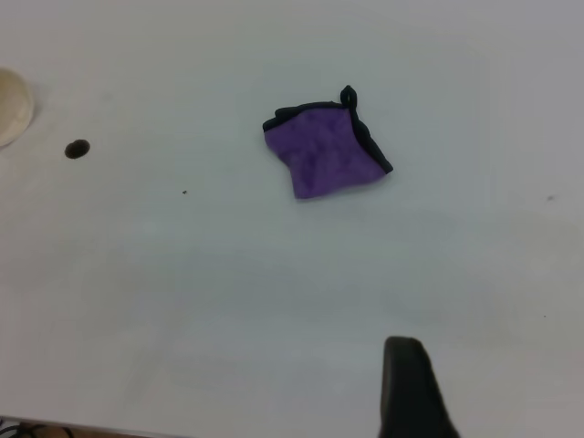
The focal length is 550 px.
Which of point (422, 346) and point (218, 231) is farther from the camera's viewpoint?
point (218, 231)

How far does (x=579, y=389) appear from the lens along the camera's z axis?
451mm

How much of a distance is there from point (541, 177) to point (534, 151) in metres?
0.034

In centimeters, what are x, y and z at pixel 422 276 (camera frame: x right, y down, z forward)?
(12.5, 4.9, 51.6)

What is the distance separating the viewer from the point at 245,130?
631mm

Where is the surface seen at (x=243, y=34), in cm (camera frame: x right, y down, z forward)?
(-5.7, -24.5, 72.2)

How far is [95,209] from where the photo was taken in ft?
1.930

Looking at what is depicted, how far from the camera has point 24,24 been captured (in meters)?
0.769

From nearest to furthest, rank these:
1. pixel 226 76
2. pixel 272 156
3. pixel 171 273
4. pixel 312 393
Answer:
pixel 312 393 → pixel 171 273 → pixel 272 156 → pixel 226 76

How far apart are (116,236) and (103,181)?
7.7 centimetres

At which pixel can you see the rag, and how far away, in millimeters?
(326, 151), 595 millimeters

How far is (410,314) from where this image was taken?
0.496m

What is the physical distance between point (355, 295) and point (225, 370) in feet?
0.440

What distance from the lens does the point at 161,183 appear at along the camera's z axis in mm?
600

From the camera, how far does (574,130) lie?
0.593 m

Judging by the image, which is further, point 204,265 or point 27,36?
point 27,36

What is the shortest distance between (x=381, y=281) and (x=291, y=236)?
99 millimetres

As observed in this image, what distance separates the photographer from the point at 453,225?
54.1 cm
